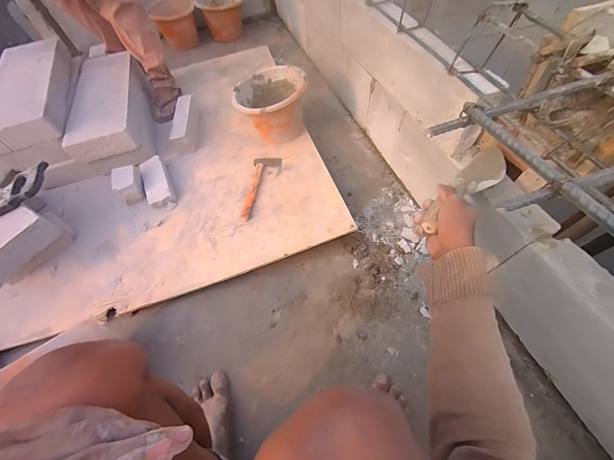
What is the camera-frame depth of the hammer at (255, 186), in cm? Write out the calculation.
Edges: (279, 157), (242, 219)
Real span parallel to the image plane ≈ 22.9 cm
Apparent span = √((279 - 242)² + (219 - 157)²) = 72 px
Focal length ≈ 260 px
Distance = focal length · real span / apparent span = 260 · 22.9 / 72 = 82.7 cm
